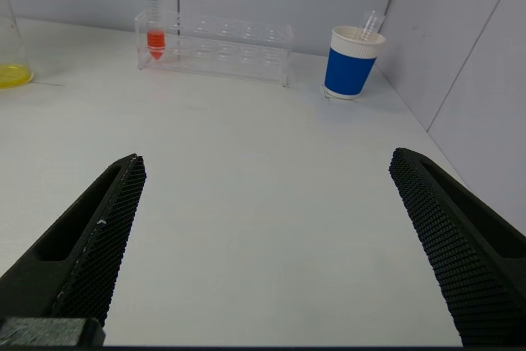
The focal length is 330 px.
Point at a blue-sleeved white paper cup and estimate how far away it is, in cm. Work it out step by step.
Pixel: (352, 52)
Endpoints: (348, 98), (358, 40)
Apparent span = √((358 - 348)² + (98 - 40)²) = 59 px
Actual span ≈ 8.7 cm
Depth = focal length · actual span / apparent span = 330 · 8.7 / 59 = 48.7 cm
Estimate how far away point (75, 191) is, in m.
0.29
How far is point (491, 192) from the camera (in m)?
0.33
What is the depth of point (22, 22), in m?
0.62
